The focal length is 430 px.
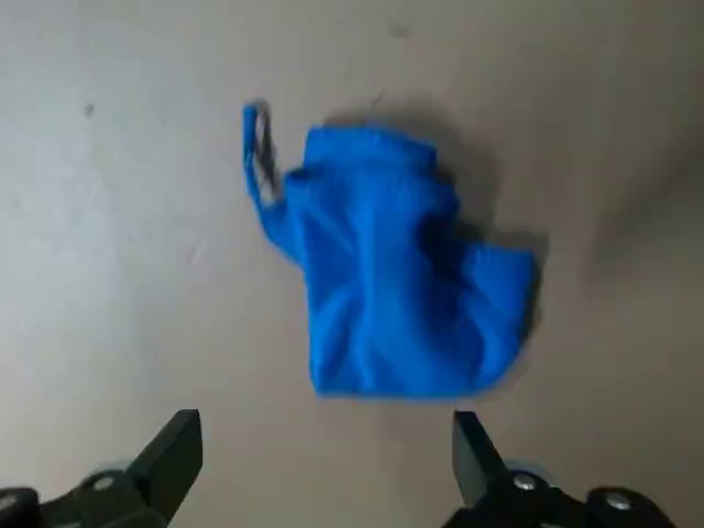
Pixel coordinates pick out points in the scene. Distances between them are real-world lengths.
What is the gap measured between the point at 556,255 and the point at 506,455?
139 millimetres

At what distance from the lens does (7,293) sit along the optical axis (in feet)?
0.77

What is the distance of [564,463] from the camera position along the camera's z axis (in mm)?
269

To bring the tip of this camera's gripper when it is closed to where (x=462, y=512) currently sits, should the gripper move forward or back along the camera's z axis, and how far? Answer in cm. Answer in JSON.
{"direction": "back", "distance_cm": 7.7}

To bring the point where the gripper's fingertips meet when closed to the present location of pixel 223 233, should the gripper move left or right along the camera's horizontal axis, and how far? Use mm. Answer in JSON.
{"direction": "left", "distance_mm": 56}

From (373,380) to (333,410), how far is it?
54 mm

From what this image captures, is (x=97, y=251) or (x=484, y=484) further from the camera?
(x=97, y=251)

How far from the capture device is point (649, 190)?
0.630 ft

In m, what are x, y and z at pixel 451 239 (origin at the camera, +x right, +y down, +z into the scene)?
(0.046, -0.013, 0.201)

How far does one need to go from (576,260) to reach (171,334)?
22.1cm

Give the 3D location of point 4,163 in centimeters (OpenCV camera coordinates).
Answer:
(-16.8, -4.9, 20.3)

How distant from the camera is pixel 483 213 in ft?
0.66

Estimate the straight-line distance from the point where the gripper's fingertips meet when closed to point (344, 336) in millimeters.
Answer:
62

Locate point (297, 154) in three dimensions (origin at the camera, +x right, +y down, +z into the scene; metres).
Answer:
(-0.026, -0.051, 0.195)

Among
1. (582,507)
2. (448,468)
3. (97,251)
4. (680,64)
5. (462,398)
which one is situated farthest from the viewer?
(448,468)

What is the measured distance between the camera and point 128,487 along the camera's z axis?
94mm

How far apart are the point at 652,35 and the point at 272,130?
0.16 m

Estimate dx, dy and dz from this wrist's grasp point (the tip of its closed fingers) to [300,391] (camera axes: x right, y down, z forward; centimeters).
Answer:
(-2.3, 2.0, 9.9)

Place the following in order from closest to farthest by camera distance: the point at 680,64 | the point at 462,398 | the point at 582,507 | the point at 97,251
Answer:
the point at 582,507, the point at 680,64, the point at 97,251, the point at 462,398

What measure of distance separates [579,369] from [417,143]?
0.16 meters

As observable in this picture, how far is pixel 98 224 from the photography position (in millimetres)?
215

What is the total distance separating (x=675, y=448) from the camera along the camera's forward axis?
0.844 feet

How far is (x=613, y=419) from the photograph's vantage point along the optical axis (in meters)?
0.25

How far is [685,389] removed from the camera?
0.782 feet

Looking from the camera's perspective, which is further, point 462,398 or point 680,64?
point 462,398

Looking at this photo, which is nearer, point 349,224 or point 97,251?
point 349,224

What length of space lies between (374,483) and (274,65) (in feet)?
0.85
